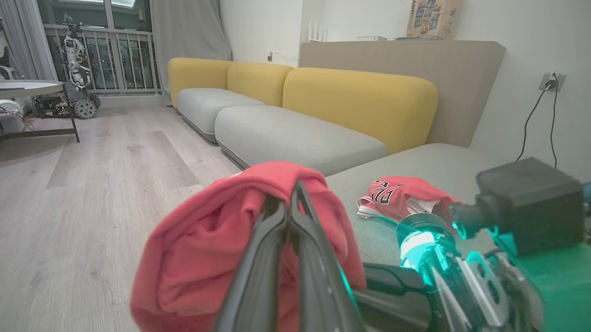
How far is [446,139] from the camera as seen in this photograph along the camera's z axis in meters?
1.254

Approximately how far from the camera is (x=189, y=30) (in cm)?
314.9

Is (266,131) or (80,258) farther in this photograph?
(266,131)

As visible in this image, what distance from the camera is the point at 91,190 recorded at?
1.164m

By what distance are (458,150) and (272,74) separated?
1.570m

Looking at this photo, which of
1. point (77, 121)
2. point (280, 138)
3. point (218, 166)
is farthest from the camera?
point (77, 121)

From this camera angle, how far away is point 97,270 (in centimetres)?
73.2

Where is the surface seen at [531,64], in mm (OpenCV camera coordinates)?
(1173, -464, 1045)

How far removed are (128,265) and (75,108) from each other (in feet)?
8.083

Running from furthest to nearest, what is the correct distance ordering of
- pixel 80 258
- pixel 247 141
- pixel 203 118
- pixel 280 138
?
pixel 203 118
pixel 247 141
pixel 280 138
pixel 80 258

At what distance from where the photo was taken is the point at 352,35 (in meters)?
1.985

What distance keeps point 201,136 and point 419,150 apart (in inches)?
70.79

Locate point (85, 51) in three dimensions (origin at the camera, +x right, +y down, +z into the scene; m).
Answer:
(-2.330, -1.197, 2.415)

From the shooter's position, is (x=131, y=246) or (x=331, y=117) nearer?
(x=131, y=246)

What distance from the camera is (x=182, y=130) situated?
225.3 cm

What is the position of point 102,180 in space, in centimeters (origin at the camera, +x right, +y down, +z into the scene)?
(-109.9, 12.9, 126.7)

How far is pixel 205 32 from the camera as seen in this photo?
10.631ft

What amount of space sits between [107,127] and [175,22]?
71.57 inches

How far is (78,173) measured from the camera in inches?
51.67

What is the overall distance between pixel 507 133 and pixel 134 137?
266.0cm

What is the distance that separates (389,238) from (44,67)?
3.842m

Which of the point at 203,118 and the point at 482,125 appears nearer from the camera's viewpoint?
the point at 482,125

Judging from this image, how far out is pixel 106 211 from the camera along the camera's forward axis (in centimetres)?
102.2
